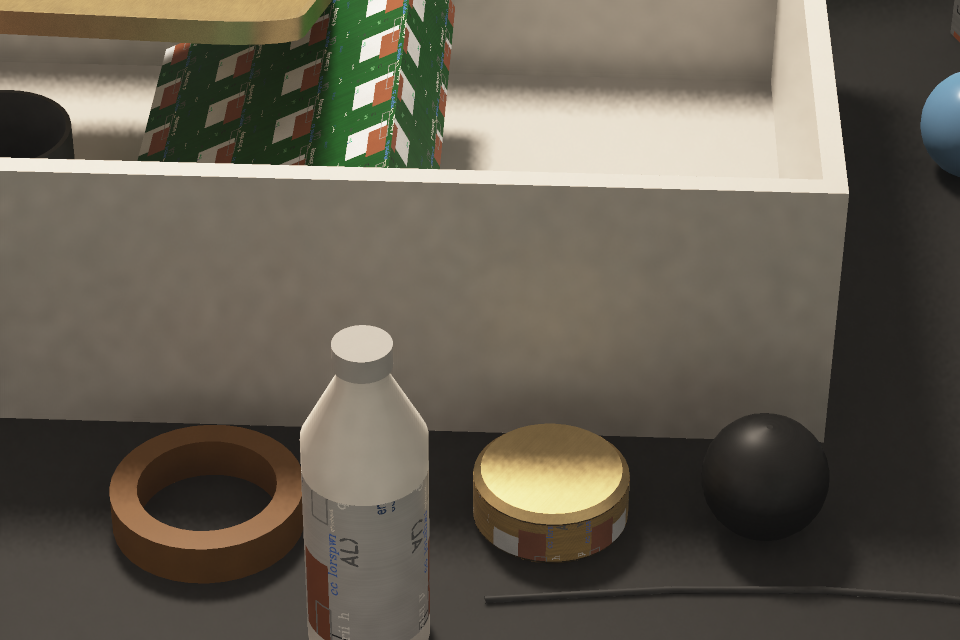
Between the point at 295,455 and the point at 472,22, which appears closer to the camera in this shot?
the point at 295,455

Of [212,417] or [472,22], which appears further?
[472,22]

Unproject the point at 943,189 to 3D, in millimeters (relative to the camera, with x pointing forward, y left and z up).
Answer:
(1774, -299, 84)

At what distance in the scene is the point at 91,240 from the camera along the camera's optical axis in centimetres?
150.2

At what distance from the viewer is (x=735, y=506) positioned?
1.460m

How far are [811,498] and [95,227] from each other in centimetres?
41.4

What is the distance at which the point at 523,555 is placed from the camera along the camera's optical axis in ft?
4.837

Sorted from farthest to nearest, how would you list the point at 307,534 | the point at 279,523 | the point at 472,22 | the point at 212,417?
the point at 472,22 → the point at 212,417 → the point at 279,523 → the point at 307,534

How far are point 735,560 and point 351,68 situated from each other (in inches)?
15.60

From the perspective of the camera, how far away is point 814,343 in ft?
4.997

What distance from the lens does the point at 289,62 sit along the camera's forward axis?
1707 millimetres

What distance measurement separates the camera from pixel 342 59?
5.494 ft

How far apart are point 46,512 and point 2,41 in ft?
1.579

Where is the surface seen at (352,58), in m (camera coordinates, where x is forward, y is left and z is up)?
(1.669, 0.077, 0.159)

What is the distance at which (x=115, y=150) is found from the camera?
1800mm

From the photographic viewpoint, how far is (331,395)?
1.336m

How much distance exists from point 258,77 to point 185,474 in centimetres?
29.8
